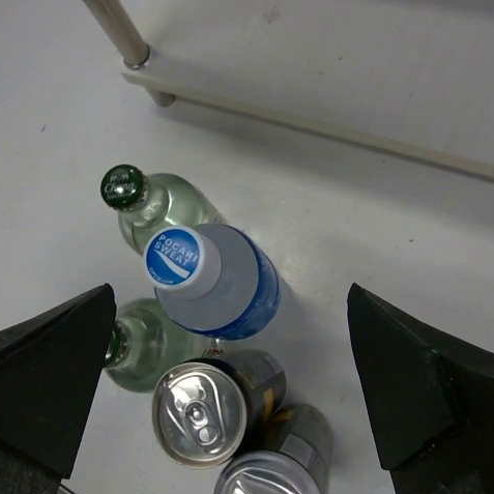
For a 5.1 centimeters opening, is the green cap at (x=123, y=183) narrow enough? (yes/no)
yes
What's the camera depth reading for the green cap at (x=123, y=183) in cm? Number only.
23.2
Compute the norm of the vector from the green cap at (x=123, y=183) to the small bottle at (x=148, y=344). Give it in cm. Number only.
9.6
